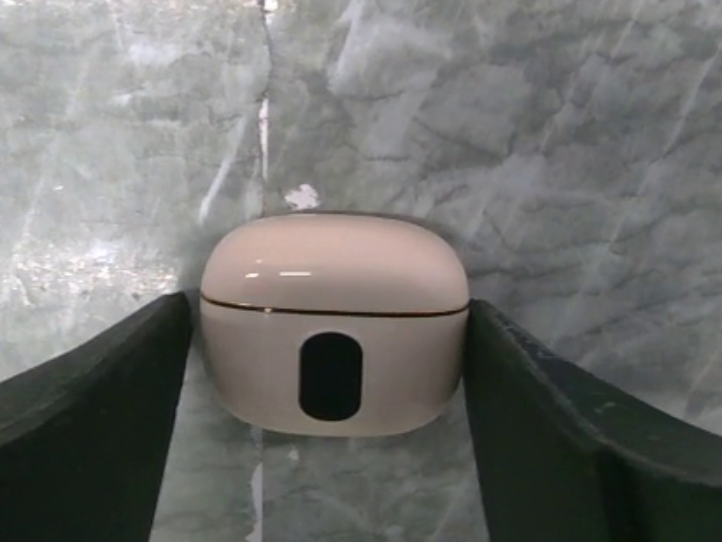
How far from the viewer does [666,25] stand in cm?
13.7

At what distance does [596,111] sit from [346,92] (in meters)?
0.053

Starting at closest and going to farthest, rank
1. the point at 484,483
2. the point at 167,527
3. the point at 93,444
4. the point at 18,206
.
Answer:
the point at 93,444, the point at 484,483, the point at 18,206, the point at 167,527

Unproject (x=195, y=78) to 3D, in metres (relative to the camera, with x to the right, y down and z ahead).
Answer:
(-0.034, -0.040, 0.139)

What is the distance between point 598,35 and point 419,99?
0.126 feet

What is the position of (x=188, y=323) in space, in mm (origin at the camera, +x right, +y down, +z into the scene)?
(-38, 12, 153)

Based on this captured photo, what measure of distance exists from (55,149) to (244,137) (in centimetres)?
4.1

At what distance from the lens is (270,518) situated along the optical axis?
16.8 centimetres

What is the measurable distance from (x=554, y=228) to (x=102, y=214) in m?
0.098

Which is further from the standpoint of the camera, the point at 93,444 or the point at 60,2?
the point at 60,2

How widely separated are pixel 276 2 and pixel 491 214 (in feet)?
0.207

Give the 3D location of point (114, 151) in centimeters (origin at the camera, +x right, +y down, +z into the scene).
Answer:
(-5.2, -2.5, 14.3)

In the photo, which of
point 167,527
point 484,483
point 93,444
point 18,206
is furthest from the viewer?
point 167,527

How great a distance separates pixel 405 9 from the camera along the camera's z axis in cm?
13.6

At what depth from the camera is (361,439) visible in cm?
16.3

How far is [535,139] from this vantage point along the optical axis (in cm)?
14.4

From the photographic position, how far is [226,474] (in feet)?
0.542

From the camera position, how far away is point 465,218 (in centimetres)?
14.8

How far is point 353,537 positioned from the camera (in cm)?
17.0

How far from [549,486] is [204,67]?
0.103m

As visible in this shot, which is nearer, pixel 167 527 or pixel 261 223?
pixel 261 223

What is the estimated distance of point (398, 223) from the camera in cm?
13.9
